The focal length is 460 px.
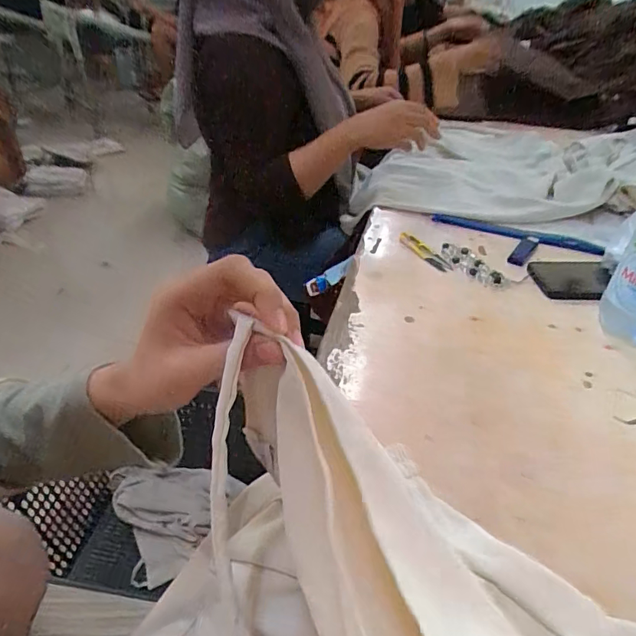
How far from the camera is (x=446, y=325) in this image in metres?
0.53

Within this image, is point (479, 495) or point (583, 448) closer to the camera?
point (479, 495)

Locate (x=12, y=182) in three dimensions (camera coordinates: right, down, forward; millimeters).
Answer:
(-1554, -691, 2332)

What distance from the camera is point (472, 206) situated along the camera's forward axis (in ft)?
2.40

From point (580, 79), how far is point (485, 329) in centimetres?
110.0

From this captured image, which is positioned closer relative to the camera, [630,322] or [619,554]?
[619,554]

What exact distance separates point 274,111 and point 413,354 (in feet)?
1.48

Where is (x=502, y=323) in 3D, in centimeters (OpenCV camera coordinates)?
(21.1, 0.6, 52.4)

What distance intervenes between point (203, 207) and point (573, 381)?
1.87m

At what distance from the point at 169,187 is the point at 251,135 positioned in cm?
153.9

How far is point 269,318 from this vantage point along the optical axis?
8.68 inches

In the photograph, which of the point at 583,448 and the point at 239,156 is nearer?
the point at 583,448

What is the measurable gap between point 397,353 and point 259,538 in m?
0.24

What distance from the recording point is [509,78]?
52.99 inches

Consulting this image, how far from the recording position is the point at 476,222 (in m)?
0.72

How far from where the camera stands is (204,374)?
242 mm

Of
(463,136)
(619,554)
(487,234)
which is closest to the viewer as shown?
(619,554)

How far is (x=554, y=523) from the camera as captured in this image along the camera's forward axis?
343 millimetres

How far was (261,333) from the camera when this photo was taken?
22.4cm

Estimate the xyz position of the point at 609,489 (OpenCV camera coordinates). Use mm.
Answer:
(232, 137, 365)

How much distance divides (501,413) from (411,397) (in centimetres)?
8.2

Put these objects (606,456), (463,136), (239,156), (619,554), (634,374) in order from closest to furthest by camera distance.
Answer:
(619,554), (606,456), (634,374), (239,156), (463,136)

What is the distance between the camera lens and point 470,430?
16.02 inches
